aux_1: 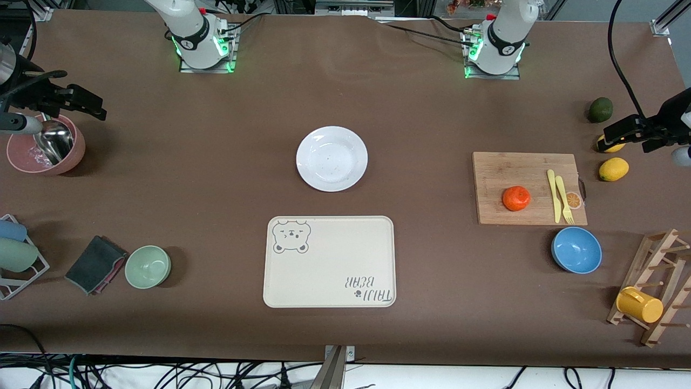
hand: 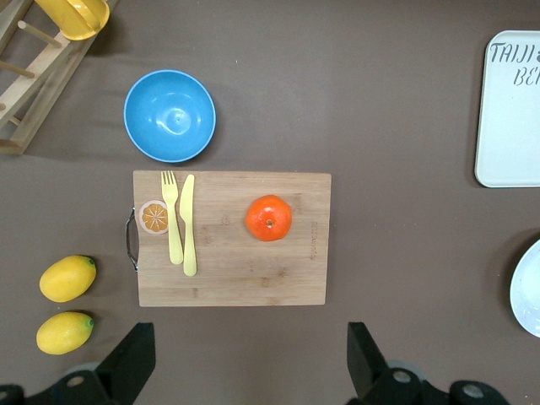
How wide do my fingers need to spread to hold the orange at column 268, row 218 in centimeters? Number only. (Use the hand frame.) 7.3
